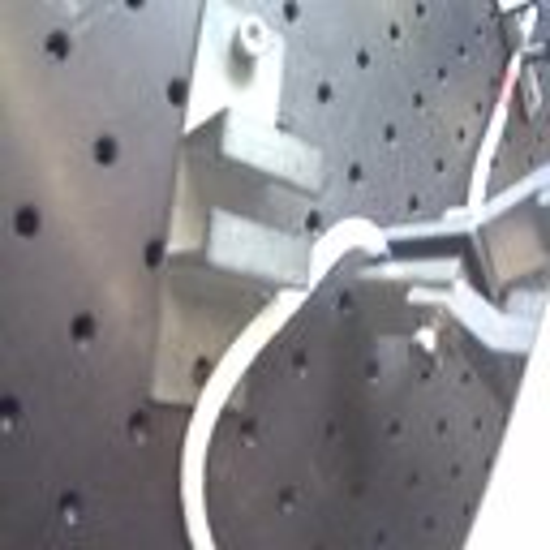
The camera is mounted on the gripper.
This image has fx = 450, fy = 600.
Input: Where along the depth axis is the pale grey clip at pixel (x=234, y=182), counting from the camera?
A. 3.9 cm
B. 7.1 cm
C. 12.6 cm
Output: C.
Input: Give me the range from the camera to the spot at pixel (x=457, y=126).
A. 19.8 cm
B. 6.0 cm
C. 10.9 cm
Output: A.
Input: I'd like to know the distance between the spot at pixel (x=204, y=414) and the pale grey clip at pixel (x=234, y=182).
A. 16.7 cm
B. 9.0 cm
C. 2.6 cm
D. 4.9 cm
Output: D.
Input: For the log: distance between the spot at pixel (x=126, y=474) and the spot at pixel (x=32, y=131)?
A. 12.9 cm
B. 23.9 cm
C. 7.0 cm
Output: C.
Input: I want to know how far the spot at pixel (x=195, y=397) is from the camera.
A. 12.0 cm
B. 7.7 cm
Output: A.
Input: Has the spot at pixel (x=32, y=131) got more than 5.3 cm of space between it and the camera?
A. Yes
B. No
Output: A.
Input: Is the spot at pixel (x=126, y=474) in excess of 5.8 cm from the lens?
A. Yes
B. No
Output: A.
